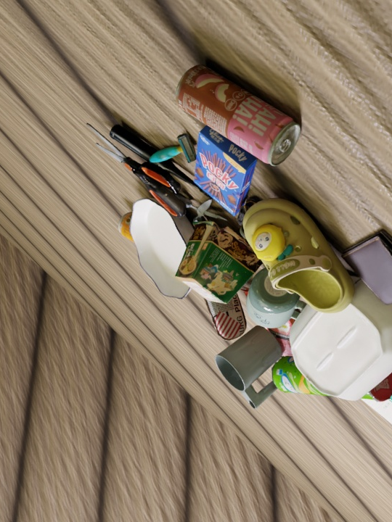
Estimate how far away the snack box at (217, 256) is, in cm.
113.3
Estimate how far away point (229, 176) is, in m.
0.937
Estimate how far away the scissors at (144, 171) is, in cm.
112.5
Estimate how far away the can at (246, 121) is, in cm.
76.7
